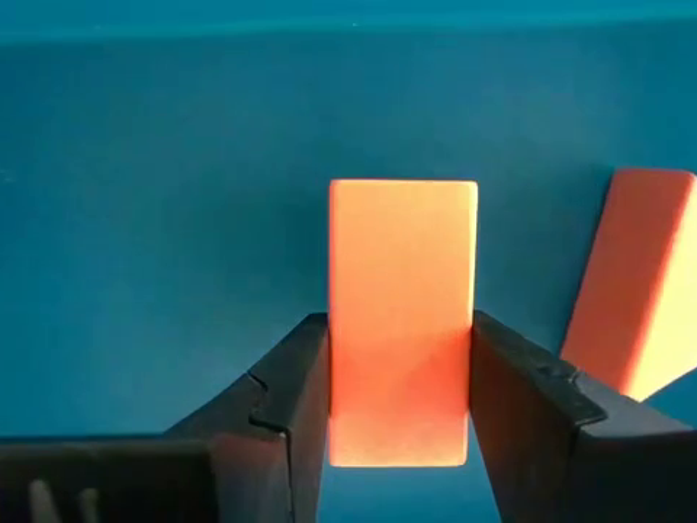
Q1. distance from point column 385, row 345 to the orange bar at column 402, row 314? No need to be exact.
A1. 8 mm

Q2. please estimate depth for the orange triangle at column 662, row 284
No need to be exact.
A2. 105 mm

Q3. How far does point column 651, row 282 lie from the point of view of this shot? No need to be exact.
A3. 107 mm

Q4. how far is it point column 302, row 375 to the orange triangle at column 662, row 284
No need to be exact.
A4. 85 mm

Q5. What depth would a depth sensor at the camera report for the orange bar at column 402, row 314? No need to be exact.
A5. 102 mm

